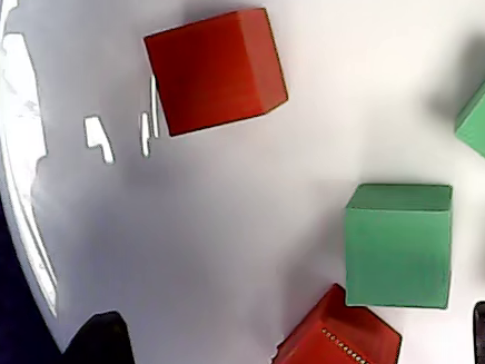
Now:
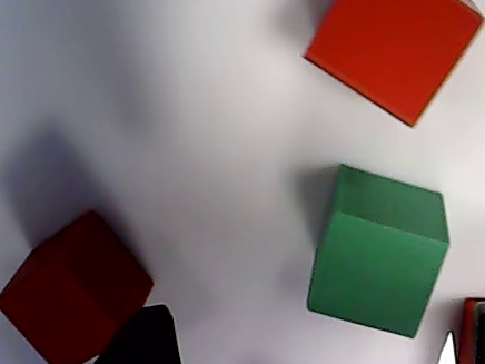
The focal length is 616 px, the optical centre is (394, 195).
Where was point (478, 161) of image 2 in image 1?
out of view
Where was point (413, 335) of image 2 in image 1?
out of view
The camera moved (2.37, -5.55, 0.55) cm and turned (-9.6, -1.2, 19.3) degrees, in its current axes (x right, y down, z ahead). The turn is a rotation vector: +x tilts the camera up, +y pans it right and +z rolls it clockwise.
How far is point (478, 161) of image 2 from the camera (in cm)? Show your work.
In image 1: out of view, so can't triangulate
Estimated depth ≈ 11.7 cm
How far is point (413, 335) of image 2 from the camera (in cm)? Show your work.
In image 1: out of view, so can't triangulate
Estimated depth ≈ 11.3 cm
